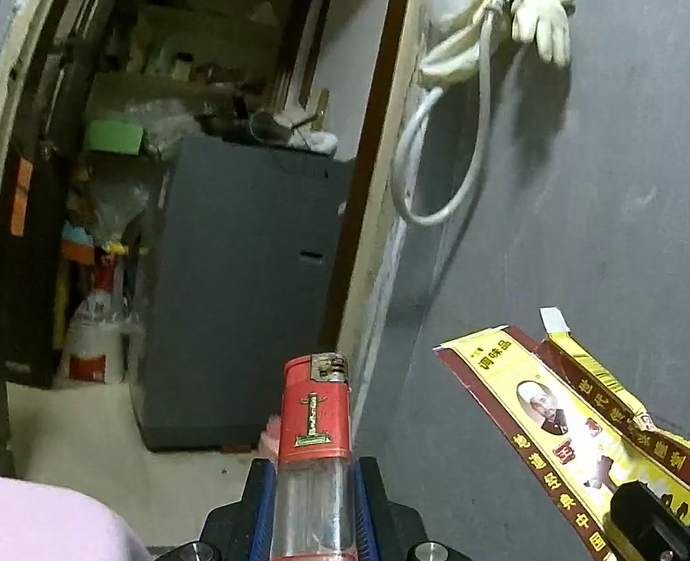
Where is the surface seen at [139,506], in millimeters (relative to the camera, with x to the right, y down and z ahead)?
(-474, 504, 804)

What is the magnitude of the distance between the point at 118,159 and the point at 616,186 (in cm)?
172.2

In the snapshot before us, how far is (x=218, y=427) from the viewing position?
3.635 feet

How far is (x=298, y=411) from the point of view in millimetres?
131

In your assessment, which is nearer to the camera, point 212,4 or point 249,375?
point 249,375

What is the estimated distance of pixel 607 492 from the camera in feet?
0.434

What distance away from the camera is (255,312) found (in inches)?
43.52

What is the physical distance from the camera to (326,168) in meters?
1.148

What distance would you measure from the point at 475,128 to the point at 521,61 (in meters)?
0.171

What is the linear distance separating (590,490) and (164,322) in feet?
3.318

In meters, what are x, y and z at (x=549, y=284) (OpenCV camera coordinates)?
(0.310, -0.005, 0.603)

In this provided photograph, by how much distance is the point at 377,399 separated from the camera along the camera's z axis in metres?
0.848

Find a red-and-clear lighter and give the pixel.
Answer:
(314, 450)

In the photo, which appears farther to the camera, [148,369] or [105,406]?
[105,406]

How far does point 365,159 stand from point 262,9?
150.1cm

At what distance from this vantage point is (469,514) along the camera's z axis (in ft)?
2.078

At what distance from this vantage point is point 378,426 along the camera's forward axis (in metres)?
0.860

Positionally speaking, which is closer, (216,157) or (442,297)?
(442,297)
